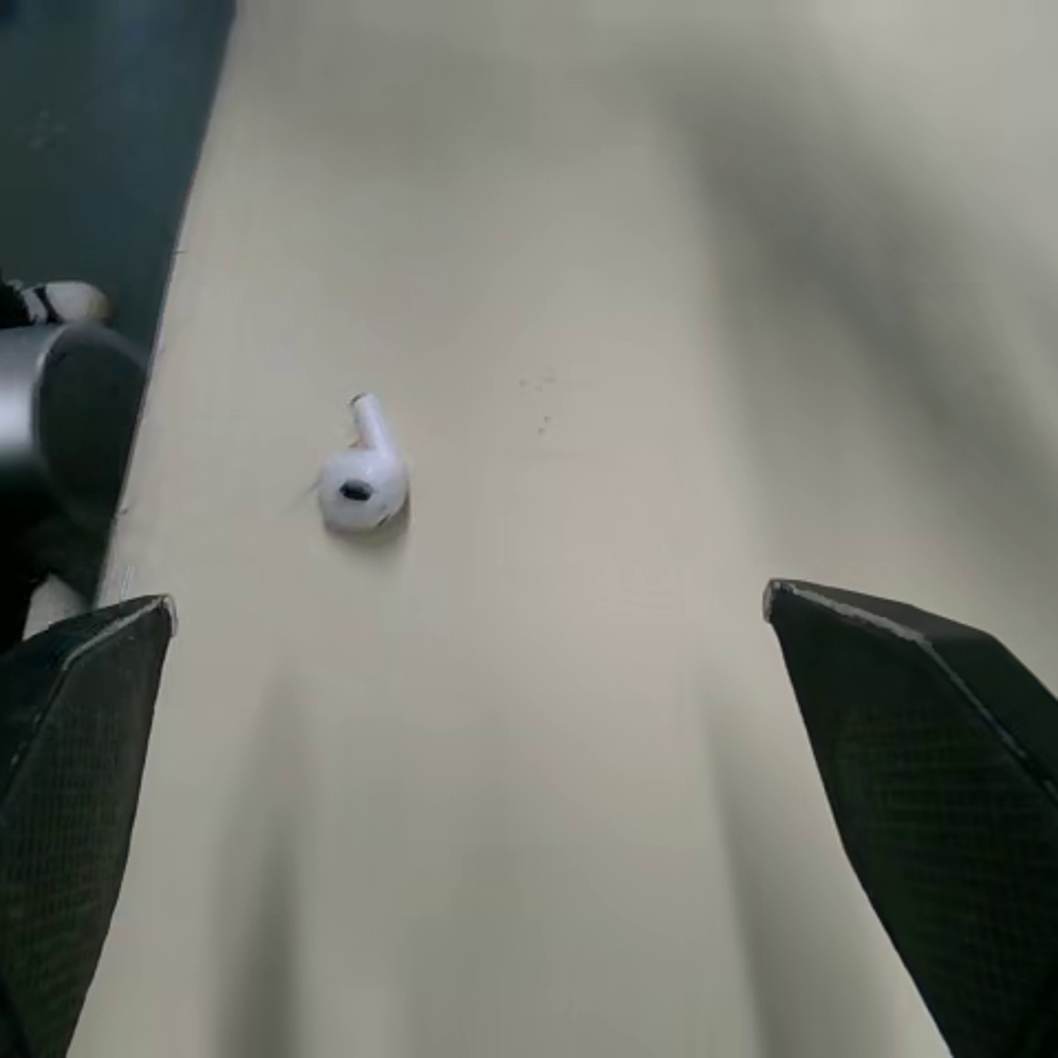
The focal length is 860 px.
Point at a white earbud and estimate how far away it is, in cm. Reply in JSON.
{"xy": [364, 483], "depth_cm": 15.1}
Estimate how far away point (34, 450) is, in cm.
26.8
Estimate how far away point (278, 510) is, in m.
0.163
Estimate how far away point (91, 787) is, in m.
0.077
